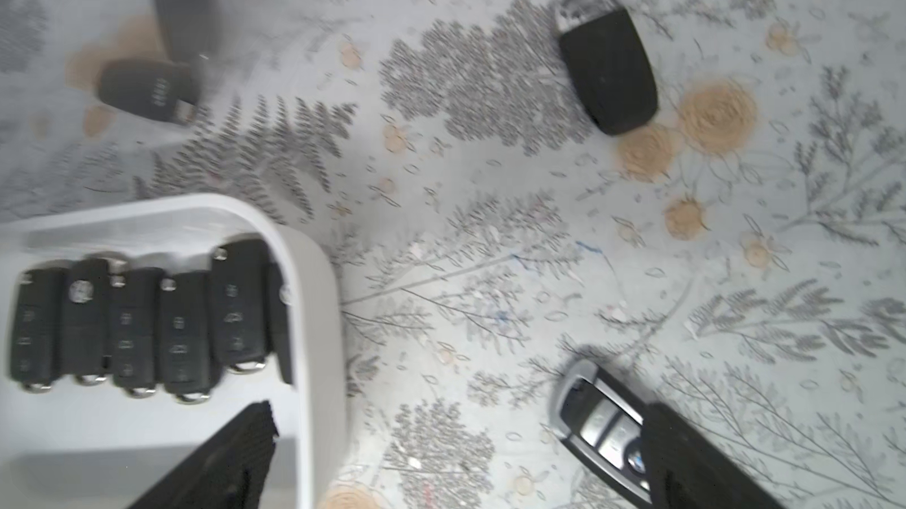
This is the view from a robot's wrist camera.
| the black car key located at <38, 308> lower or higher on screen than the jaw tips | Higher. |
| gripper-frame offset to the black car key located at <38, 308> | Left by 252 mm, down by 63 mm, forward by 114 mm. |
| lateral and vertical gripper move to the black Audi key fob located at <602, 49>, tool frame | Right by 77 mm, up by 68 mm. |
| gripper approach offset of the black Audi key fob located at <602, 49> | 156 mm. |
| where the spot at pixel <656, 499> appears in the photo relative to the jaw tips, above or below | Below. |
